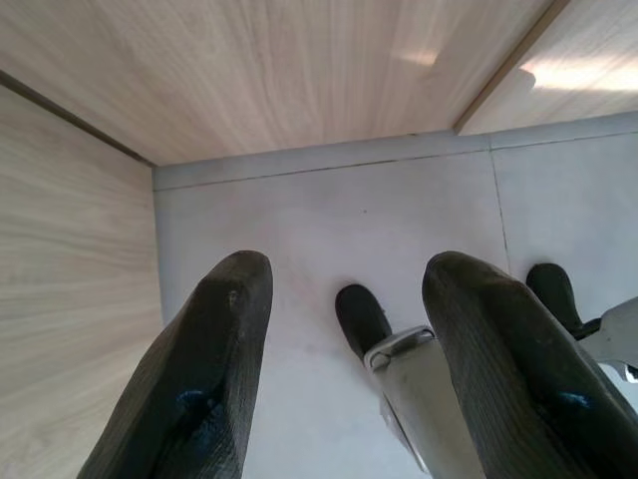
So how far away from us is the point at (344, 458) in this picture? Reply in plain English.
=> The point at (344, 458) is at a depth of 62.8cm.
How far does the point at (254, 96) sit from the point at (285, 371)? Reply in plain English.
=> The segment joining the point at (285, 371) and the point at (254, 96) has a length of 42.3cm.
Find the depth of the point at (22, 299). Reply in plain English.
=> The distance from the camera to the point at (22, 299) is 36.5cm.
what is distance of the point at (261, 173) to the camera
Reply in plain English.
=> Along the camera's viewing axis, the point at (261, 173) is 66.6cm out.
Determine whether the point at (285, 371) is located at a distance greater than 100cm from the camera.
=> No.
Measured from the camera, is the point at (48, 339) farther than the point at (119, 342)?
=> No.
